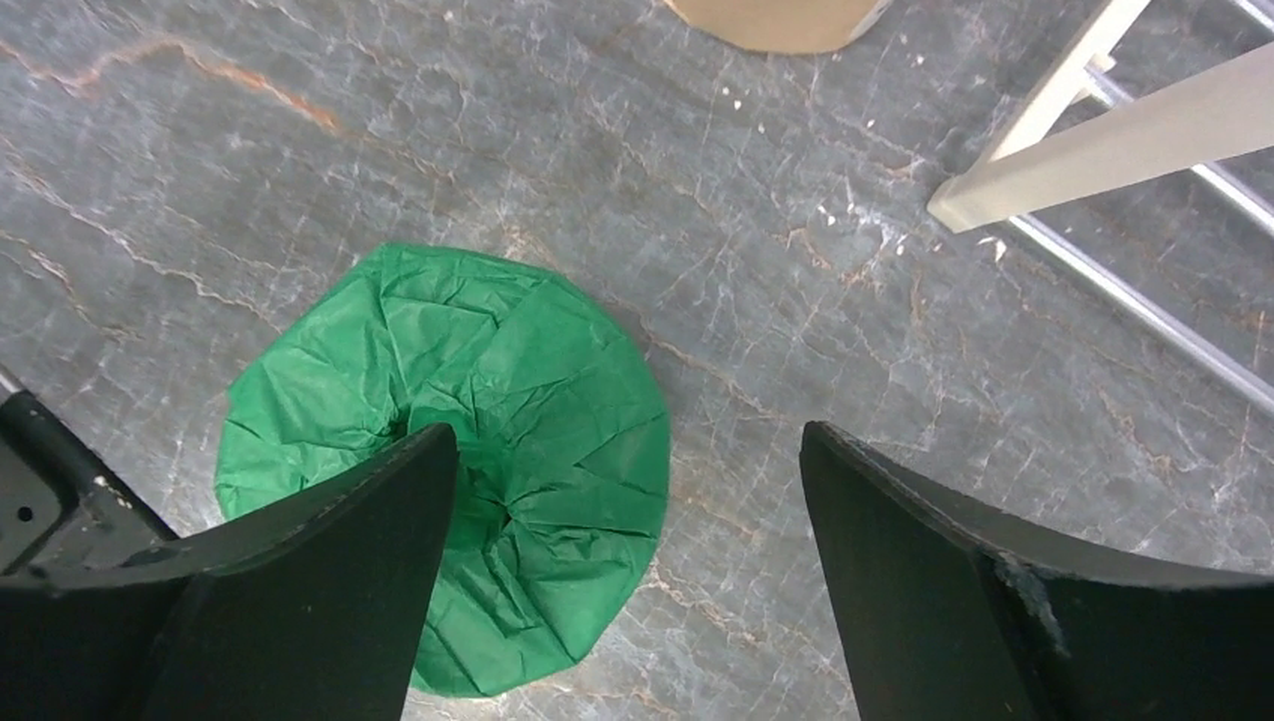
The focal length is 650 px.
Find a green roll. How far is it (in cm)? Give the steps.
Location: (452, 337)
Edge pixels: (305, 316), (624, 602)
Apparent size = √((624 - 305)² + (602 - 316)²) = 428 px
Real size ≈ 10.5 cm
Distance = focal length · real size / apparent size = 650 · 10.5 / 428 = 15.9 cm
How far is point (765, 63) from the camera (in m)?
0.263
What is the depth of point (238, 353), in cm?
26.4
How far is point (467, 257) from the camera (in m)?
0.160
